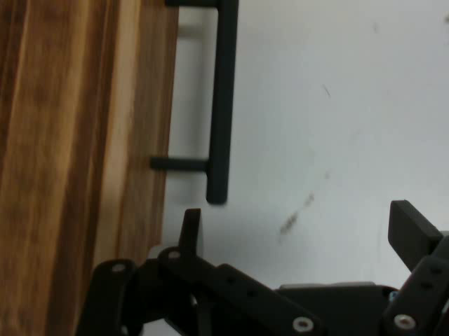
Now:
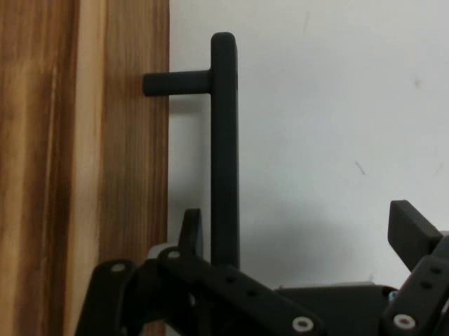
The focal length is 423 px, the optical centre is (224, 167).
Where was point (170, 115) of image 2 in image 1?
[179, 39]
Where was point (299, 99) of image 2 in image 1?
[285, 35]
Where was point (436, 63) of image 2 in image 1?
[394, 15]
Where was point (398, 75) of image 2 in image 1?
[364, 22]
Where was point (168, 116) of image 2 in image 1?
[177, 40]
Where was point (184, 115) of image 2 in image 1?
[190, 40]
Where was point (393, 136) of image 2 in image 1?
[356, 68]
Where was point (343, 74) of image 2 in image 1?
[322, 18]
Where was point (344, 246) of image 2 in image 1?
[311, 149]
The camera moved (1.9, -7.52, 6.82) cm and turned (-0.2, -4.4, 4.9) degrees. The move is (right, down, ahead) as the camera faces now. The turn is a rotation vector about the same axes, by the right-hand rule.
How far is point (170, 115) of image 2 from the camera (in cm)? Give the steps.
Match in image 1: (179, 39)
Lens distortion: small
Corrected for the turn = (179, 39) rotated by (0.2, 4.4, -4.9) degrees = (201, 41)
Disparity in y = 41 - 115 = -74 px
Pixels from centre = 41 - 167 = -126 px
Depth = (focal length * move down - pixels from centre * move ahead) / disparity = (423 * (-7.52) - (-126) * 6.82) / (-74) = (-3180.96 - (-859.32)) / (-74) = -2321.64 / (-74) = 31.4 cm
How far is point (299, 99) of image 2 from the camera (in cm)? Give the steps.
Match in image 1: (285, 35)
Lens distortion: small
Corrected for the turn = (285, 35) rotated by (0.2, 4.4, -4.9) degrees = (307, 25)
Disparity in y = 25 - 99 = -74 px
Pixels from centre = 25 - 167 = -142 px
Depth = (focal length * move down - pixels from centre * move ahead) / disparity = (423 * (-7.52) - (-142) * 6.82) / (-74) = (-3180.96 - (-968.44)) / (-74) = -2212.52 / (-74) = 29.9 cm
